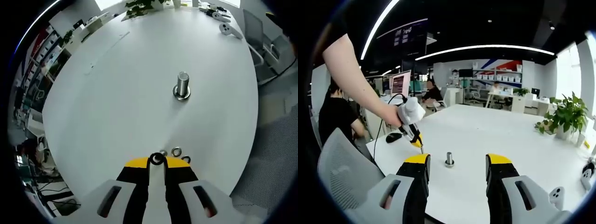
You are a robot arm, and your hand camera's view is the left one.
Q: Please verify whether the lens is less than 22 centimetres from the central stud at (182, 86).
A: Yes
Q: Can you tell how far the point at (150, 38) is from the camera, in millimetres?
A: Its depth is about 290 millimetres.
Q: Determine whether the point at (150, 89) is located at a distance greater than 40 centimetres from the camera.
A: No
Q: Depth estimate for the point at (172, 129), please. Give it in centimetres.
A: Estimated at 18.6 centimetres.
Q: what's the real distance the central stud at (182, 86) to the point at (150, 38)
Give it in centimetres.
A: Somewhere around 28.3 centimetres.
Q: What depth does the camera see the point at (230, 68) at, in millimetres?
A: I'd estimate 198 millimetres.
